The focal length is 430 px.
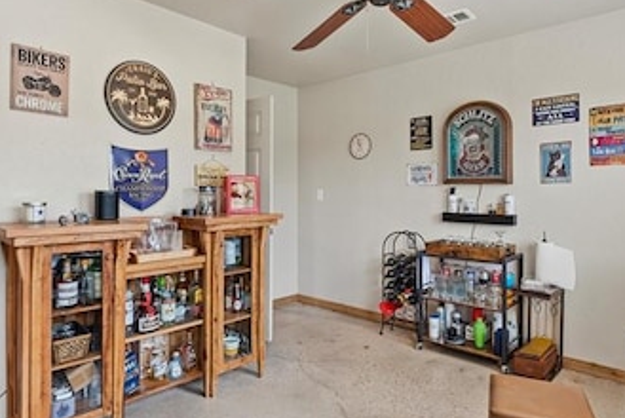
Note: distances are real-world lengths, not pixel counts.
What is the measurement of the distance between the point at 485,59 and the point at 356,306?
107 inches

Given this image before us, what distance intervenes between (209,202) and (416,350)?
2133 mm

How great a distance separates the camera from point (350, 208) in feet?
15.5

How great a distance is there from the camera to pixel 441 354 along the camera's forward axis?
3653mm

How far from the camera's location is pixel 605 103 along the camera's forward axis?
314 centimetres

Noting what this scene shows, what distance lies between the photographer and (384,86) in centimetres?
439

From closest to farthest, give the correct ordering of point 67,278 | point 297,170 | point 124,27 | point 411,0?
point 411,0 → point 67,278 → point 124,27 → point 297,170

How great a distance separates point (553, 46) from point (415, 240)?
1.98 meters

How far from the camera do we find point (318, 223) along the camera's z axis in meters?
5.02

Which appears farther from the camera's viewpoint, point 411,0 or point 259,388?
point 259,388

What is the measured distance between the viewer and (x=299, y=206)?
5229 millimetres

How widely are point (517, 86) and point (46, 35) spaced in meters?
3.39

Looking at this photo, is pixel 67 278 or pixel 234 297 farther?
pixel 234 297

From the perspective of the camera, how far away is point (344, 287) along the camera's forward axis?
189 inches

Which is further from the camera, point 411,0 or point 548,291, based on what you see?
point 548,291

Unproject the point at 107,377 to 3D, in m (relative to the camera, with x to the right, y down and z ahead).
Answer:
(-1.12, 0.91, 2.35)

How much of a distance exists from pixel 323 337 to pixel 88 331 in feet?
7.08

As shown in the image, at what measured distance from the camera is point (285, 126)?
5.13 m

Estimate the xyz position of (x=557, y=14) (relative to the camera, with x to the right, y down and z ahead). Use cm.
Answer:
(174, -140, 310)

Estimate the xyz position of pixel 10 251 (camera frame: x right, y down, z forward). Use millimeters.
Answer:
(-1525, 211, 2152)

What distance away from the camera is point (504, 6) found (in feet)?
9.69

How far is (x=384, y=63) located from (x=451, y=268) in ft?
6.76

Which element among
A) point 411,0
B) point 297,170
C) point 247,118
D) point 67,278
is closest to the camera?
point 411,0
